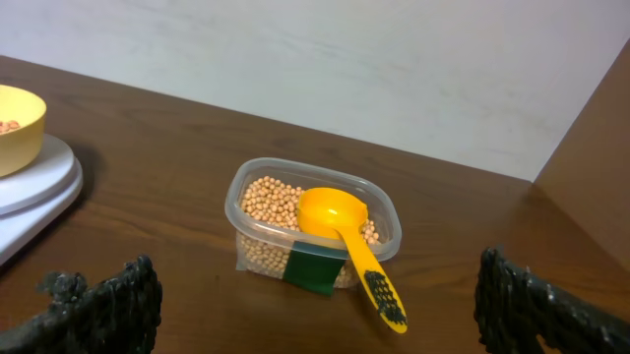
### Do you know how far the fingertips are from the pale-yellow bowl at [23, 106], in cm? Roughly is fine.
36 centimetres

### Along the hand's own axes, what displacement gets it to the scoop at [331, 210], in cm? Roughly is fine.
Right: 2 centimetres, down: 8 centimetres and forward: 19 centimetres

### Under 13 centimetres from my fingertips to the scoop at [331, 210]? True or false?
False

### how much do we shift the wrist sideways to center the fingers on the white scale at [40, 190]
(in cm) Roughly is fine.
Left: 23 centimetres

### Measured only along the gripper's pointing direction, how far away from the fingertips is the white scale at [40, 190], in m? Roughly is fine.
0.17 metres

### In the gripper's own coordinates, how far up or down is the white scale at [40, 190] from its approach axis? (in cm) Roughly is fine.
Down: 5 centimetres

